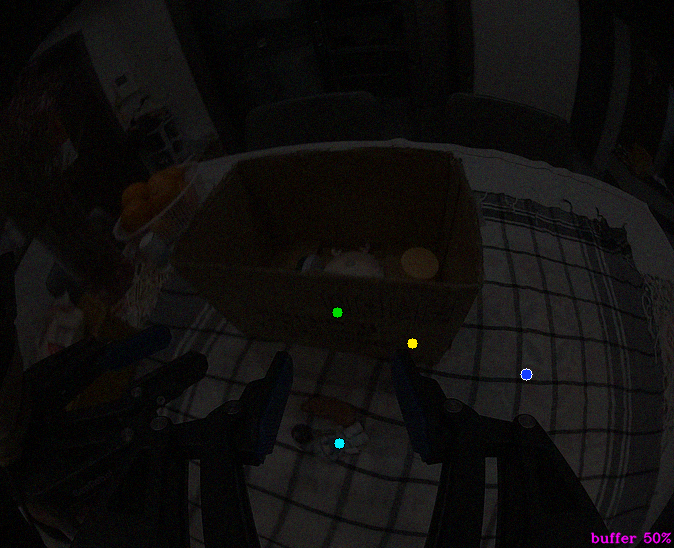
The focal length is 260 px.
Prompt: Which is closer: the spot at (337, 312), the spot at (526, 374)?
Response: That would be the spot at (337, 312).

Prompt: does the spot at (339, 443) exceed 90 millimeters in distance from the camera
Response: Yes.

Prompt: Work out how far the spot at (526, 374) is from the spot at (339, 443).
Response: It's about 208 millimeters.

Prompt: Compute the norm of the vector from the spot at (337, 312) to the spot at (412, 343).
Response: Around 70 millimeters.

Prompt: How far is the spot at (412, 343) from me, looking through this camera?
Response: Roughly 202 millimeters.

